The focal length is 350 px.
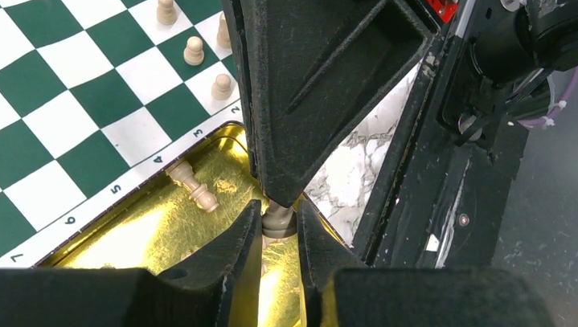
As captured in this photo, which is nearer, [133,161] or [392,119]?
[133,161]

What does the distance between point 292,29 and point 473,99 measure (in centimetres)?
31.7

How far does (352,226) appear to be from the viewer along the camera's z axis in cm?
31.2

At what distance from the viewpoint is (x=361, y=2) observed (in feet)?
0.373

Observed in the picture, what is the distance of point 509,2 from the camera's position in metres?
0.408

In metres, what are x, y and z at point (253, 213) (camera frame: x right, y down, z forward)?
(-0.012, 0.018, 0.124)

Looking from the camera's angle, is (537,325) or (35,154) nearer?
(537,325)

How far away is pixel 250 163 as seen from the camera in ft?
0.466

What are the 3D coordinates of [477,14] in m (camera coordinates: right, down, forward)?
(0.216, -0.171, 0.391)

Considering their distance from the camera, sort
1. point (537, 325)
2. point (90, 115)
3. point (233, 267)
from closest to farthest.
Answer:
point (537, 325) → point (233, 267) → point (90, 115)

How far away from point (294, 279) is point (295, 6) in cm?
22.2

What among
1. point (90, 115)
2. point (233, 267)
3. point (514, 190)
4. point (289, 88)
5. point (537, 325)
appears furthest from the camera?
point (514, 190)

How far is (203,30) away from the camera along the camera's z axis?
301mm

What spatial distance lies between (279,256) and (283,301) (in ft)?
0.114

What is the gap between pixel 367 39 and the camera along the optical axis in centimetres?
12.2

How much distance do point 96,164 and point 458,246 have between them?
32.8 centimetres

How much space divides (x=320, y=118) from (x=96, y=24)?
24.0 cm

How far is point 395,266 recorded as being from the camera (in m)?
0.319

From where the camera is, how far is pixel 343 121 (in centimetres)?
12.9

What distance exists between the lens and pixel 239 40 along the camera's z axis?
4.83 inches

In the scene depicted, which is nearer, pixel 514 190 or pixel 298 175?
pixel 298 175

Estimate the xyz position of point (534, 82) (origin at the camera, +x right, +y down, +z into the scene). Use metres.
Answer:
(0.257, -0.085, 0.355)

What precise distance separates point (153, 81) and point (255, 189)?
11.9cm
